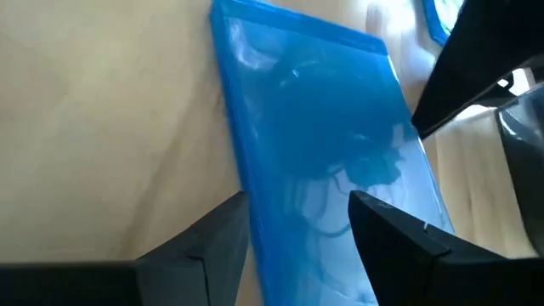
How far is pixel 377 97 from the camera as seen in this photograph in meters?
0.185

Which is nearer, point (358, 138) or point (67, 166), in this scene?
point (67, 166)

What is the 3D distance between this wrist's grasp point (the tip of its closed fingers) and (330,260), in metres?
0.039

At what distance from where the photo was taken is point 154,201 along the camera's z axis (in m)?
0.099

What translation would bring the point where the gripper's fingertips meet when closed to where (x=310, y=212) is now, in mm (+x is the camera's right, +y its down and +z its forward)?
(6, 8, 21)

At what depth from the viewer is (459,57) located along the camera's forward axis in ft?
0.434

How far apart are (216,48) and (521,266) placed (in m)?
0.135

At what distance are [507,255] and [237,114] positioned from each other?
0.248 m

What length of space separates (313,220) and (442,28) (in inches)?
11.14

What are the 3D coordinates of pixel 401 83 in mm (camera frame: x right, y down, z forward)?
(103, -58, 224)

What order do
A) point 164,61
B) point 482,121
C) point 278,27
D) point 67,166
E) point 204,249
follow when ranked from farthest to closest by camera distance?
point 482,121 → point 278,27 → point 164,61 → point 67,166 → point 204,249

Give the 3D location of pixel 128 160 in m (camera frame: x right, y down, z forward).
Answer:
(-0.053, 0.002, 0.099)

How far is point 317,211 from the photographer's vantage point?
133mm

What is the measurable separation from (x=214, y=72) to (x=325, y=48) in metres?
0.080

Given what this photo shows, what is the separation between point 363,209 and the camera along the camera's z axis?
0.090 metres

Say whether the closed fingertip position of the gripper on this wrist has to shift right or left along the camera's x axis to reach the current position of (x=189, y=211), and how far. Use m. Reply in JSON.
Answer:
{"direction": "left", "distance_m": 0.043}

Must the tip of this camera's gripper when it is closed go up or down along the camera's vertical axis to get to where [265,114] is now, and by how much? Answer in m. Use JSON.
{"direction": "up", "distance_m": 0.038}

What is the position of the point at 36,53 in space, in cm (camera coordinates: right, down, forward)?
(-8.2, -3.5, 9.4)

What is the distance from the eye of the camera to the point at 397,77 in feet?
0.734

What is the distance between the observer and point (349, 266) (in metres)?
0.132

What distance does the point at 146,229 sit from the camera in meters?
0.094

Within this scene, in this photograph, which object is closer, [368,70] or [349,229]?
[349,229]

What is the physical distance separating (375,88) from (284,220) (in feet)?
0.383

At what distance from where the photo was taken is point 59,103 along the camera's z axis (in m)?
0.093

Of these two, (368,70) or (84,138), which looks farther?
(368,70)

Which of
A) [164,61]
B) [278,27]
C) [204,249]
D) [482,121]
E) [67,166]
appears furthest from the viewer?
[482,121]
